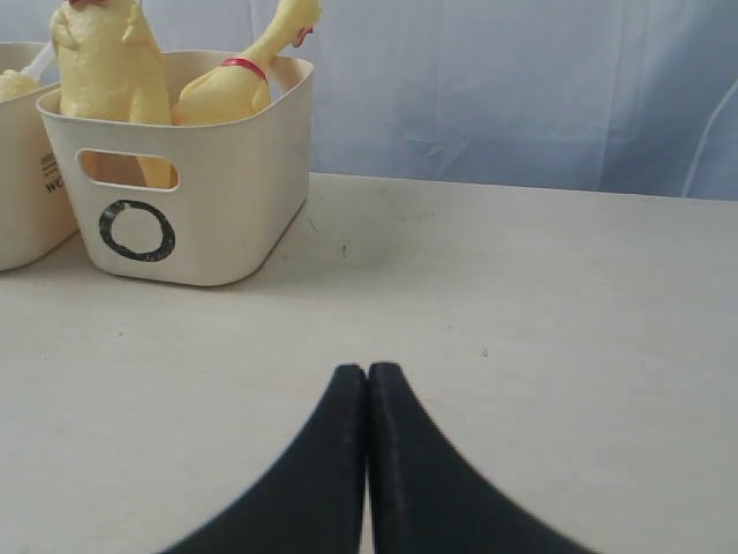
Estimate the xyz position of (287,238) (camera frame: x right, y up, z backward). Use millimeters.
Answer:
(-78, 14, -547)

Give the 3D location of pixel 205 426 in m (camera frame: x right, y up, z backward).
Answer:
(-0.098, -0.104, -0.344)

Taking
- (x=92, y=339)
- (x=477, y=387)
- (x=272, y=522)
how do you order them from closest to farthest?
(x=272, y=522), (x=477, y=387), (x=92, y=339)

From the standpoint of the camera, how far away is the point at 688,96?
27.20 inches

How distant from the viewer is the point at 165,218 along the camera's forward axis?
17.10 inches

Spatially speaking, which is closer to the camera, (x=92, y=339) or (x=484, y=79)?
(x=92, y=339)

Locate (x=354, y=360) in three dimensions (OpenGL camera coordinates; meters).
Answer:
(-0.010, -0.075, -0.397)

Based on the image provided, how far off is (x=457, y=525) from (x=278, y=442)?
0.952 feet

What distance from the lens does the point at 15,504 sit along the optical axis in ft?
0.97

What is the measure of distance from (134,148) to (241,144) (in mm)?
74

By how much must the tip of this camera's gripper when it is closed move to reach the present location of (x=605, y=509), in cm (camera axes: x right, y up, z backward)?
(12.6, -10.3, -18.2)

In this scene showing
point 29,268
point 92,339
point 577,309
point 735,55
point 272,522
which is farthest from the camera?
point 735,55

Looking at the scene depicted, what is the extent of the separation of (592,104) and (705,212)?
0.20m

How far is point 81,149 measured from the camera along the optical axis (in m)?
0.41

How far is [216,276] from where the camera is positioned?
0.46 metres

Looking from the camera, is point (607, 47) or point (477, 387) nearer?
point (477, 387)

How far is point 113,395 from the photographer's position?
0.36 meters

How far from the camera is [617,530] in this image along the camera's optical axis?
292 mm

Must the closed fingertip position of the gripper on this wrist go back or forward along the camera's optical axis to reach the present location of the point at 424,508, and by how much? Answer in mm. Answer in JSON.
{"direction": "back", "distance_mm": 53}

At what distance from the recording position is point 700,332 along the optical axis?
432 mm

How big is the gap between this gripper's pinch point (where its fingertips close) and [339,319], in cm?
31.9

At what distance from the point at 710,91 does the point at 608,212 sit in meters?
0.23

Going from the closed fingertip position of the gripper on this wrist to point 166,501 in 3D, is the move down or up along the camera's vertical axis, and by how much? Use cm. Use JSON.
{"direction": "down", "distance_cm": 9.8}

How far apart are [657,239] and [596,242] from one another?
0.206ft

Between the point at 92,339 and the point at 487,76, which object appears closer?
the point at 92,339

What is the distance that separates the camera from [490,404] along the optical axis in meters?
0.36

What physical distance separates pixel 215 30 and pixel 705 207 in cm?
63.3
